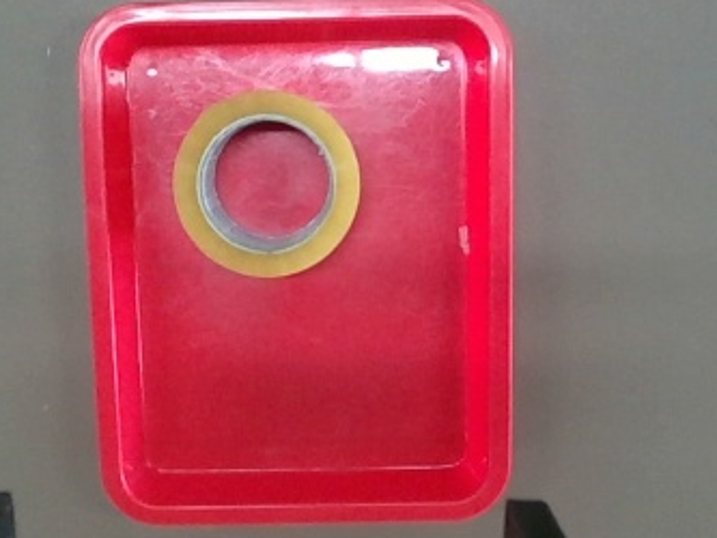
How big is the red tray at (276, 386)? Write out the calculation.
True size ≈ 33.2 cm
Opposite edges: (293, 0), (307, 518)
Size in the image = √((307 - 293)² + (518 - 0)²) = 518 px
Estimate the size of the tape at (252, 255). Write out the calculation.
True size ≈ 11.0 cm
Opposite edges: (266, 91), (266, 276)
Size in the image = 276 - 91 = 185 px
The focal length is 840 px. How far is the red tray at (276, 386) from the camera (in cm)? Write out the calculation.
Distance = focal length · true size / size in the image = 840 · 33.2 / 518 = 53.8 cm
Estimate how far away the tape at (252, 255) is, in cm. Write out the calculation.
Distance = focal length · true size / size in the image = 840 · 11.0 / 185 = 49.9 cm
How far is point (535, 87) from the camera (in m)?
0.54
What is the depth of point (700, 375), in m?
0.56
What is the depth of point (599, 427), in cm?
56.4
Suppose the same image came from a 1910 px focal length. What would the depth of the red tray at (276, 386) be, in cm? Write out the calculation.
Distance = focal length · true size / size in the image = 1910 · 33.2 / 518 = 122.4 cm
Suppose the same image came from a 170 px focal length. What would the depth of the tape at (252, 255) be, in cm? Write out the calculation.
Distance = focal length · true size / size in the image = 170 · 11.0 / 185 = 10.1 cm
